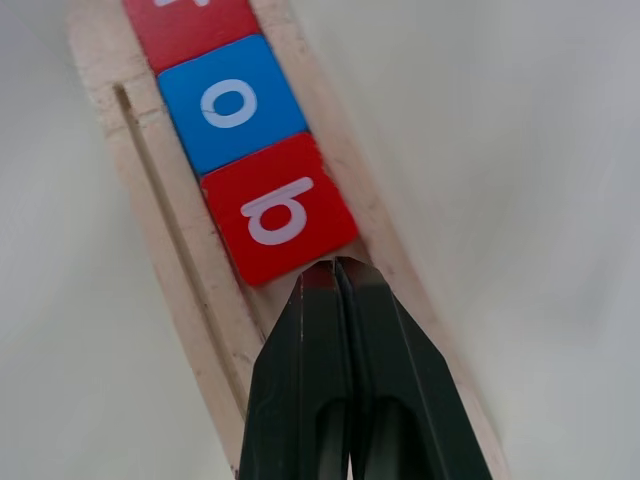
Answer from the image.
**Question:** How far away from the viewer does pixel (232,37) sit, in millimetres? Roughly is fine. Don't use digits.
**Answer:** One hundred eight millimetres.

**Question:** Say how far pixel (507,433) is from pixel (212,391). Answer in millimetres. Roughly is fine. Don't use digits.
**Answer:** Eighty-five millimetres.

**Question:** Okay, pixel (409,343) versus pixel (299,271): which one's closer to the camera?
**Answer:** Pixel (409,343).

